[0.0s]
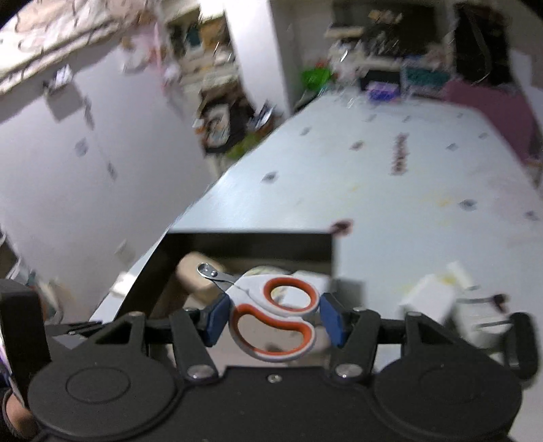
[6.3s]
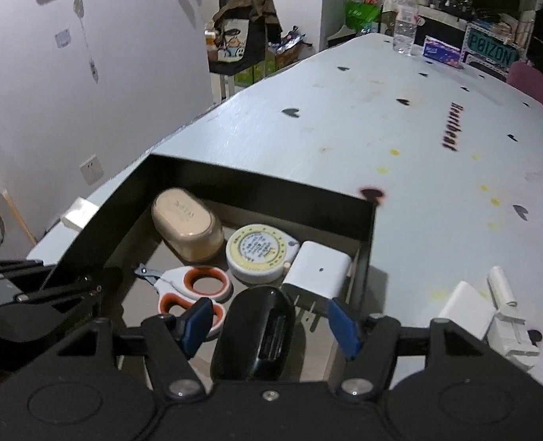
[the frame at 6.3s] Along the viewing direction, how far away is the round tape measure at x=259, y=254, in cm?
It's roughly 23.0 centimetres from the lens.
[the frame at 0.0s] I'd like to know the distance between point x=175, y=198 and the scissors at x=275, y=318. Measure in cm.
Roughly 130.8 centimetres.
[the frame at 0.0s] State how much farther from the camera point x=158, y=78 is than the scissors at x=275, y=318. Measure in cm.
By about 85.0 centimetres.
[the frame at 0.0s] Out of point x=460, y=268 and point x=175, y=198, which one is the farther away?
That's point x=175, y=198.
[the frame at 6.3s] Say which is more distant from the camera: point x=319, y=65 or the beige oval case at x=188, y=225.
Point x=319, y=65 sits farther back.
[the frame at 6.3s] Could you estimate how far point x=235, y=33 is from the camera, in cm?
I'd estimate 122.6 centimetres.
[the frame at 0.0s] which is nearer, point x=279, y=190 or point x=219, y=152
Point x=279, y=190 is closest.
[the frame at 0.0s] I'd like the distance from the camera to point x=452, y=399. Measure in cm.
Estimated at 3.7 centimetres.
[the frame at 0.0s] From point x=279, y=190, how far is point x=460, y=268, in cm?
roughly 31.2 centimetres
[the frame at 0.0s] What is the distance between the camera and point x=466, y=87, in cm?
107.8 centimetres or so.
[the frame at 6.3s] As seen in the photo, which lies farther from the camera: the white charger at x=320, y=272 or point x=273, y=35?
Farther: point x=273, y=35
